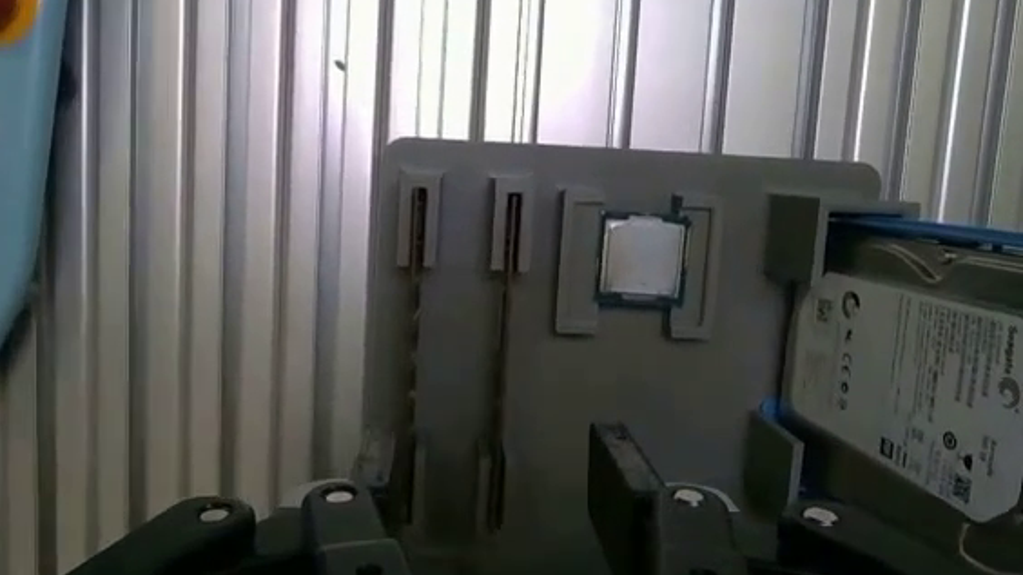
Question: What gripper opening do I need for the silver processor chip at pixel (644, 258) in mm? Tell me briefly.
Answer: Around 33 mm, I'd say.

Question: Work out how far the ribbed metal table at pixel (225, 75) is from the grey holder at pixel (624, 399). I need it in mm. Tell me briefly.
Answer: Estimated: 214 mm.

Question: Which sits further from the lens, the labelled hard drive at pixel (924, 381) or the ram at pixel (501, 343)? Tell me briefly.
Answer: the ram

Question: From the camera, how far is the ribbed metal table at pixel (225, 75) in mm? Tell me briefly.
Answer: 294 mm from the camera.

